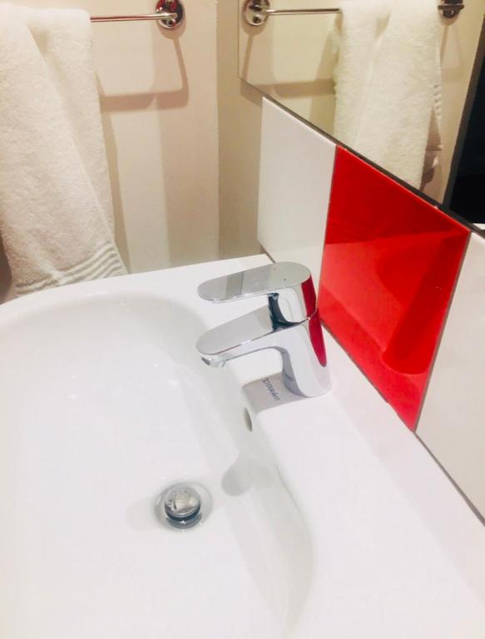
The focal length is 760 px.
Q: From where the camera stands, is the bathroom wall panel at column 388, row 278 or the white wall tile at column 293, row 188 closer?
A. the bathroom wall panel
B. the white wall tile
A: A
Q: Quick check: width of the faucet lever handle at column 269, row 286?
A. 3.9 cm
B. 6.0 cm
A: A
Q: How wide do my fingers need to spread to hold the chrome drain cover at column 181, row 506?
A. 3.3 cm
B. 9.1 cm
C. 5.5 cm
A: C
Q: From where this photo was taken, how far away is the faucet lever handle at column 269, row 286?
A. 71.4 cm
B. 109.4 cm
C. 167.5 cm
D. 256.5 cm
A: A
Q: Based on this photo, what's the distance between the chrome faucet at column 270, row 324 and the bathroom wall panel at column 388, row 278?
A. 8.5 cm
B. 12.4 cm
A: B
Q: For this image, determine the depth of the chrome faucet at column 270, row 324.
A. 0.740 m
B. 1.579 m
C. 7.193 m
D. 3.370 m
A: A
